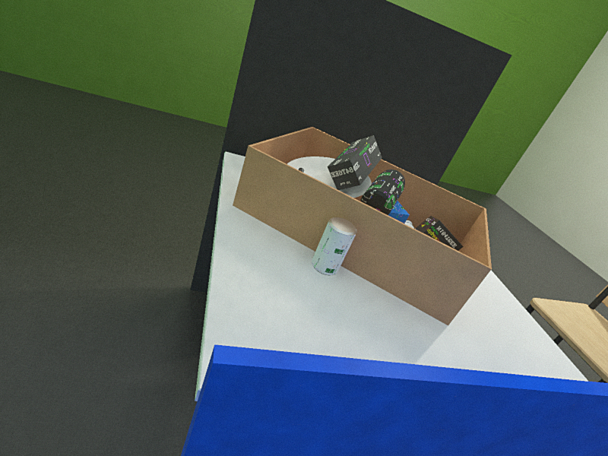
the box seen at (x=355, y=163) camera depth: 0.92 m
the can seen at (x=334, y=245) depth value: 0.77 m
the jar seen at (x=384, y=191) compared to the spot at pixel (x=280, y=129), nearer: The jar seen at (x=384, y=191)
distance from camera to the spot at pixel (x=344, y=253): 0.79 m
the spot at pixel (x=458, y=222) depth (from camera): 1.10 m
